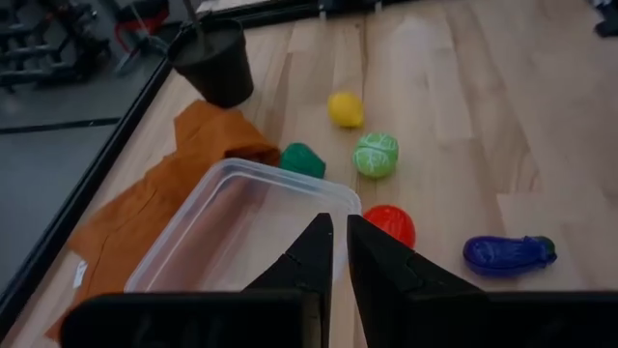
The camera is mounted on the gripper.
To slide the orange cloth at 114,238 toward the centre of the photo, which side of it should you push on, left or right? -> left
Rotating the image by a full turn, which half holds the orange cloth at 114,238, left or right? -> left
